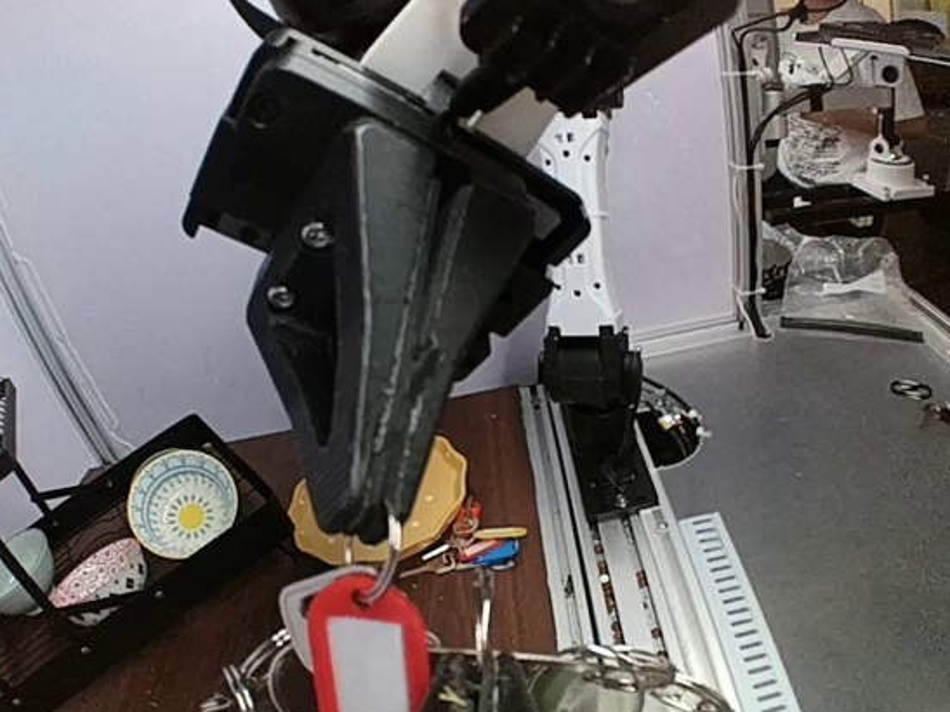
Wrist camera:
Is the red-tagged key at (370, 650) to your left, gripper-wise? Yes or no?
Yes
